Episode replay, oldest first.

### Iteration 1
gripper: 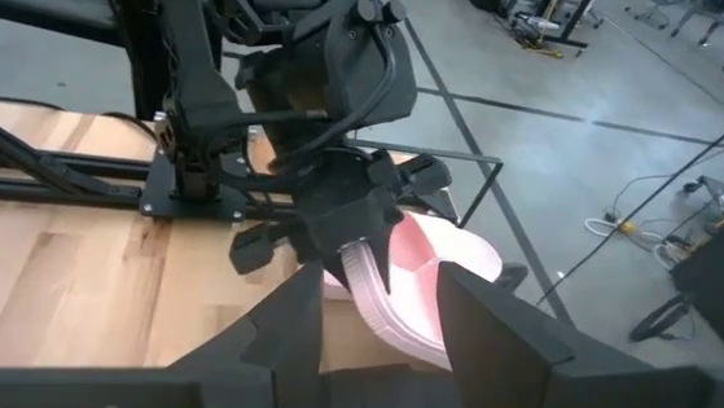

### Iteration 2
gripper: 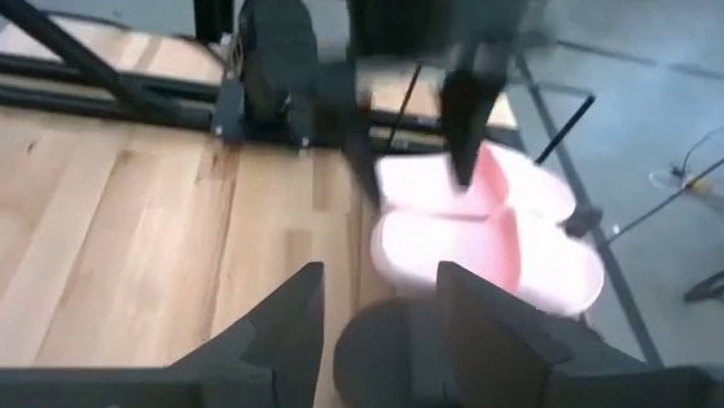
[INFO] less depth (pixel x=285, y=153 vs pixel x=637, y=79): pixel x=285, y=153
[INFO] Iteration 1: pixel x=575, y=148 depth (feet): 9.5
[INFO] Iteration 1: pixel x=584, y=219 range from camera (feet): 7.7
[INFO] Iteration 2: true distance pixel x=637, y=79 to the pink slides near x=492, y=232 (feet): 9.8
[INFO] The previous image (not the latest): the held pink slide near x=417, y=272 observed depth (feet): 1.5
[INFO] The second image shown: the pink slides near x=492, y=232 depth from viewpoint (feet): 1.4
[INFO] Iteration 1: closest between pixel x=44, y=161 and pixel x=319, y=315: pixel x=319, y=315
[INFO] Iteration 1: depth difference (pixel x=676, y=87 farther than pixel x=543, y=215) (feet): 7.0
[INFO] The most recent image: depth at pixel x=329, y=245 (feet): 1.6
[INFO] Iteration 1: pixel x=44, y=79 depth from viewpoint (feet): 6.6
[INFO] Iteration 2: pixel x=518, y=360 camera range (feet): 0.2
